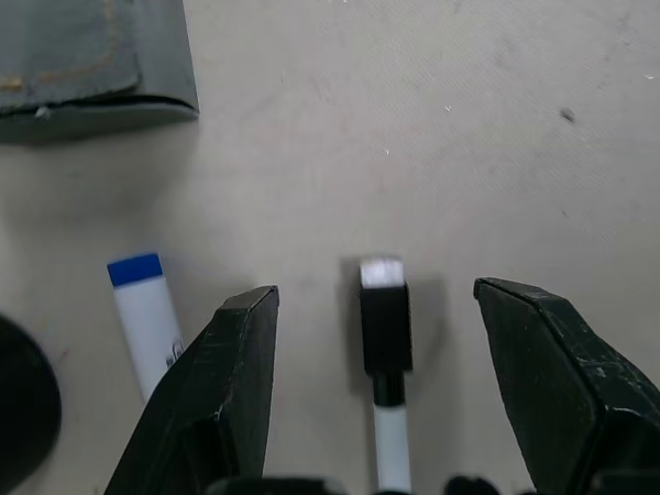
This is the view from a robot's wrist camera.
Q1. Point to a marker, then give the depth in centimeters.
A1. (385, 323), 11.0 cm

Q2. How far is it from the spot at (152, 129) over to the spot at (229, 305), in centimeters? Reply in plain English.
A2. About 5.4 cm, straight-line.

